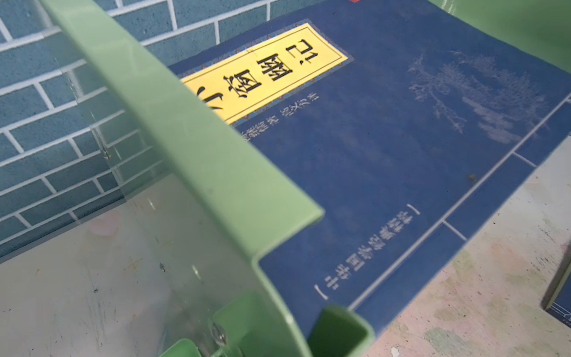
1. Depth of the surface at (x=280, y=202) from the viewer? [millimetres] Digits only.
41
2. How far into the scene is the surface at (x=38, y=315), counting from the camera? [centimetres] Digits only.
34.1
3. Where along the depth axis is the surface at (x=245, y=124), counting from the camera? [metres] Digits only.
0.125
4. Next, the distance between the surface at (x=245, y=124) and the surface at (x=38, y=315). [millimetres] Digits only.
439
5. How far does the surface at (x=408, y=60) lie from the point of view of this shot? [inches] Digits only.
6.4
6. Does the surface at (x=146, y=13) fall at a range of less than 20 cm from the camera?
No.
